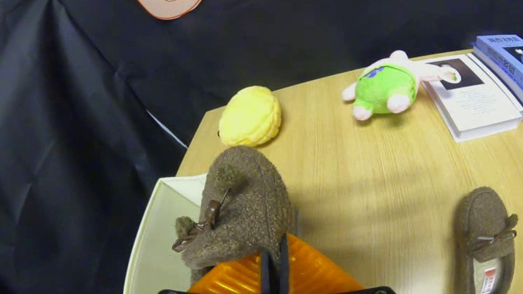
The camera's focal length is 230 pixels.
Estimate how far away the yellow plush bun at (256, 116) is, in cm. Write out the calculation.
True size ≈ 13.9 cm
Edges: (221, 116), (280, 116)
Size in pixels = 280 - 221 = 59 px
Depth = focal length · true size / size in pixels = 230 · 13.9 / 59 = 54.2 cm
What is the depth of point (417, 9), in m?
0.459
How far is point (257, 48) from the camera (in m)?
0.693
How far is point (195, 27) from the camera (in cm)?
65.4
